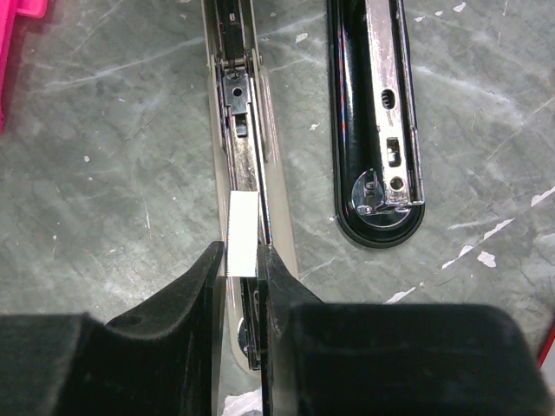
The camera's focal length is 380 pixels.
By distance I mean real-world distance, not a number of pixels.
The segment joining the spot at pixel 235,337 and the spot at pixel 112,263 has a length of 73 mm.
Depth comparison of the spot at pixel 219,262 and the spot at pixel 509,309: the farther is the spot at pixel 509,309.
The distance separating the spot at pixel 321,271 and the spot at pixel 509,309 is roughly 90 mm.
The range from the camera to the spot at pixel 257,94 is 175 mm.
